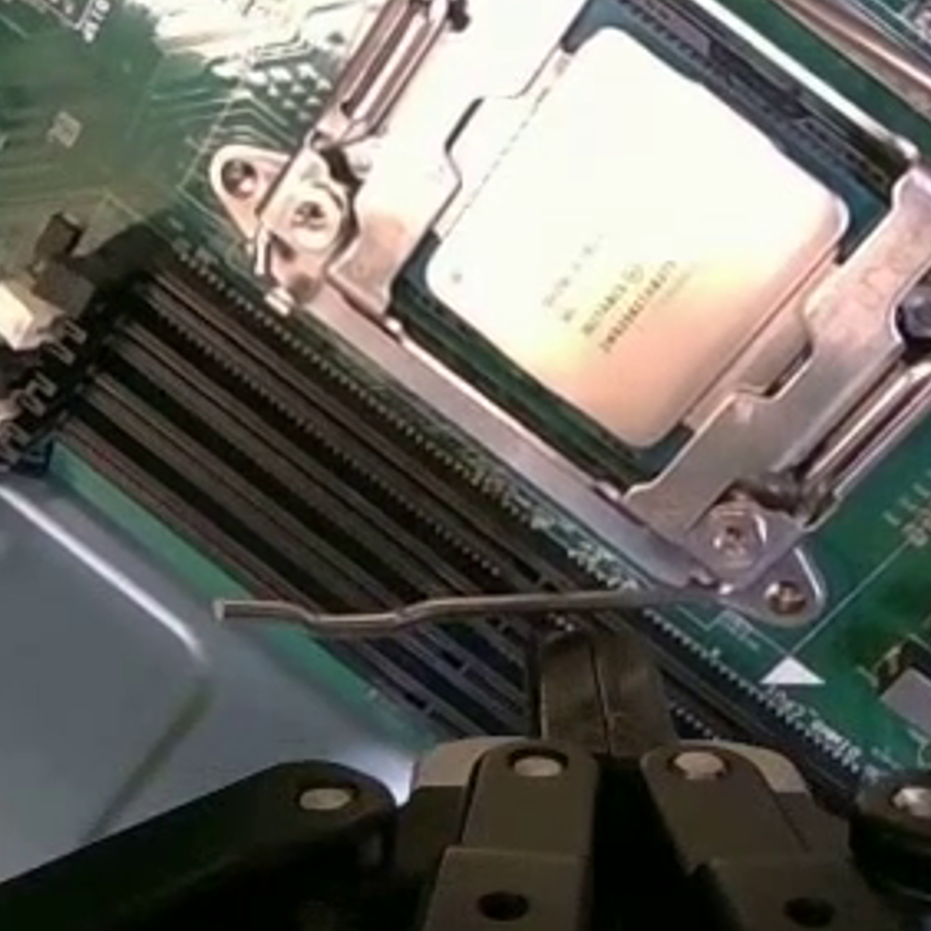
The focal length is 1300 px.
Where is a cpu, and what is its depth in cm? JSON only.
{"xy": [632, 232], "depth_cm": 15.8}
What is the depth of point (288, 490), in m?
0.193
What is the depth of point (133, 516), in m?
0.202
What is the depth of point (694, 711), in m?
0.189
